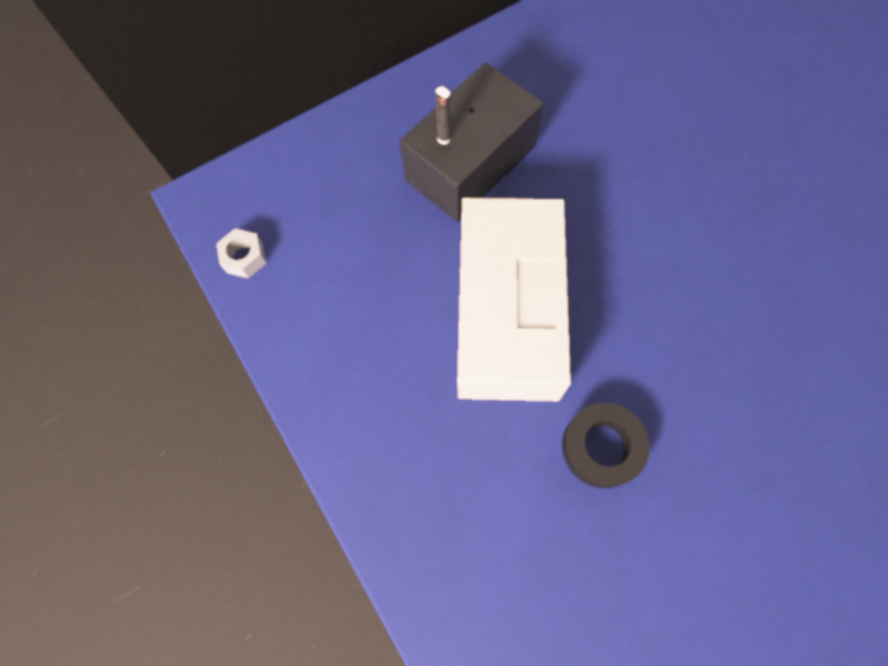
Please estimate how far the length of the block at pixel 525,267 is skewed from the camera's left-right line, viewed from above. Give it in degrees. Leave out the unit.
88

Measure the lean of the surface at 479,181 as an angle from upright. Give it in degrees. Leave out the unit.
0

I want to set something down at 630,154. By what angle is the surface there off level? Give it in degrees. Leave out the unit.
0

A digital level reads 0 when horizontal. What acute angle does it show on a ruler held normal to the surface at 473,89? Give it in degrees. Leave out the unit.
90

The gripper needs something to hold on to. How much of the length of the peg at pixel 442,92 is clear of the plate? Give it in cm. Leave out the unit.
5.0

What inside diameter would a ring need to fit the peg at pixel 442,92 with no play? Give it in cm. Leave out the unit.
1.0

